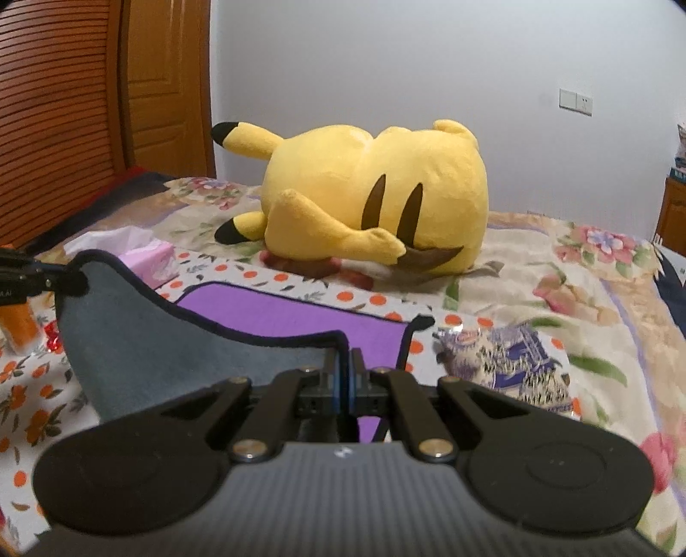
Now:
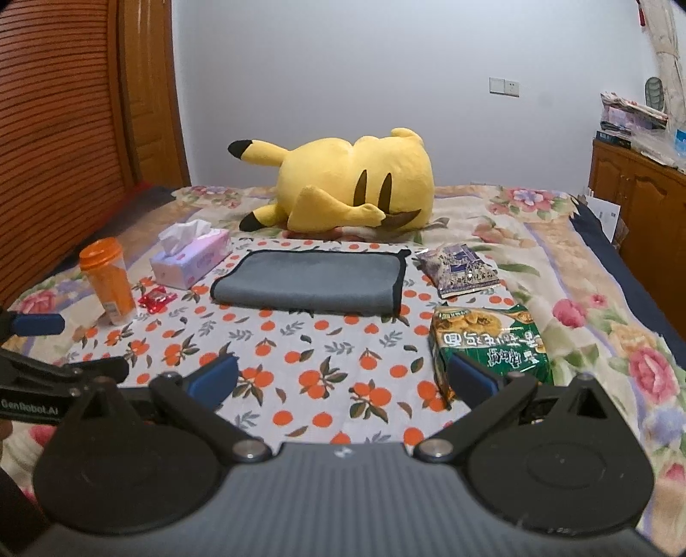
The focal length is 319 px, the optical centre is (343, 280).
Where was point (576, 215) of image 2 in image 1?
[660, 275]
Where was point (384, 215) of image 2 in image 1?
[404, 250]
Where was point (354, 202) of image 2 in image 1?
[362, 223]
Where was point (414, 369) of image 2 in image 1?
out of view
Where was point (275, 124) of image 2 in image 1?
[311, 117]
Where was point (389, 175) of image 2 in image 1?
[420, 185]
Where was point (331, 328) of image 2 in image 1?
hidden
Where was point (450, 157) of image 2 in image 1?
[508, 178]
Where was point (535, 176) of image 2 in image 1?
[600, 212]
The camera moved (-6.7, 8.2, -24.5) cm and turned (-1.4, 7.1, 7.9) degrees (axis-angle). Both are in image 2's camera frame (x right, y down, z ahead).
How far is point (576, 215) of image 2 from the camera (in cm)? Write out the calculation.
Match in image 1: (660, 275)
Lens distortion: too large to triangulate
Estimated depth ≈ 77.1 cm
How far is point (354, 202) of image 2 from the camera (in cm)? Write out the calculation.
Match in image 1: (362, 223)
Lens distortion: small
With the camera's turn undone = (362, 223) rotated by (1.4, -7.1, -7.9) degrees = (314, 215)
Shift in x = 314 - 354 = -40 px
Pixels from centre = 314 - 343 = -29 px
Depth = (focal length · move right - pixels from centre · move ahead) / shift = (319 · (-6.7) - (-29) · (-24.5)) / (-40) = (-2137.3 - 710.5) / (-40) = -2847.8 / (-40) = 71.2 cm
